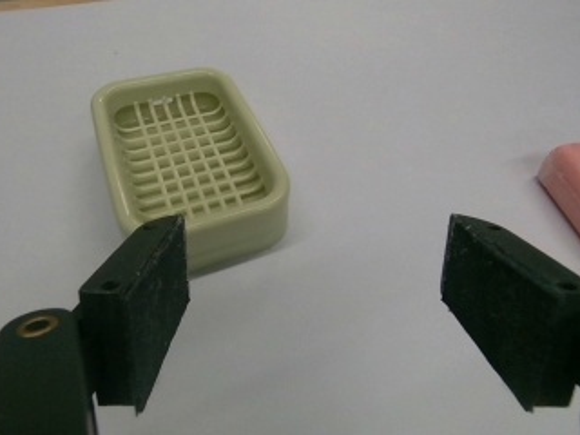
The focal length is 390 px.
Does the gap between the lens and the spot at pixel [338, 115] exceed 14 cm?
yep
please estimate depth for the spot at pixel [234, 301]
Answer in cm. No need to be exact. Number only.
19
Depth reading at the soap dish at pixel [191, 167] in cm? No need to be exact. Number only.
22
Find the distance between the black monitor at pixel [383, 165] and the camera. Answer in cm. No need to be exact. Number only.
not in this picture
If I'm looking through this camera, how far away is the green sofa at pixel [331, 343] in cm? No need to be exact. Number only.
can't see any green sofa
